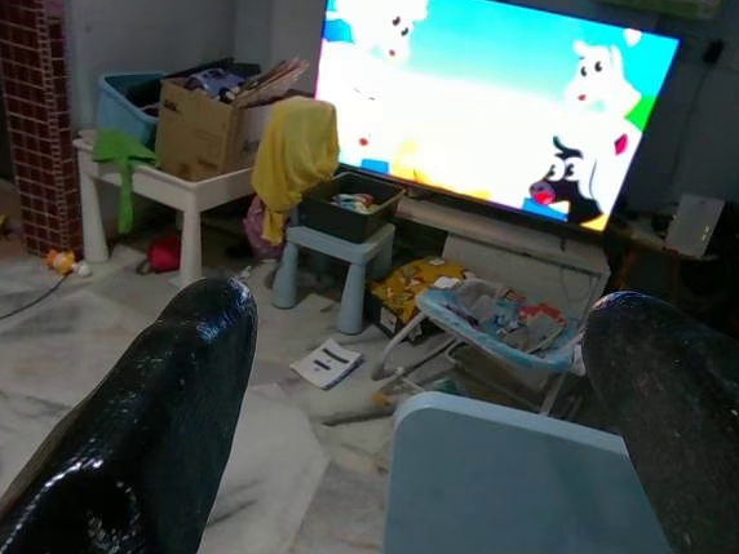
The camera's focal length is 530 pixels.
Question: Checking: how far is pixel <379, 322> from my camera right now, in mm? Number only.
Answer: 1588

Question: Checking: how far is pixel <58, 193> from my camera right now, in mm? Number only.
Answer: 1522

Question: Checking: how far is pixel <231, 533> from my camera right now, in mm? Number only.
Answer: 984

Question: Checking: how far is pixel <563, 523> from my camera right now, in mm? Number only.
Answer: 463

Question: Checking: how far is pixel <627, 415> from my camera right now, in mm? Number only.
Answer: 88

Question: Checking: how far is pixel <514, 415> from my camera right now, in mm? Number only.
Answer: 457

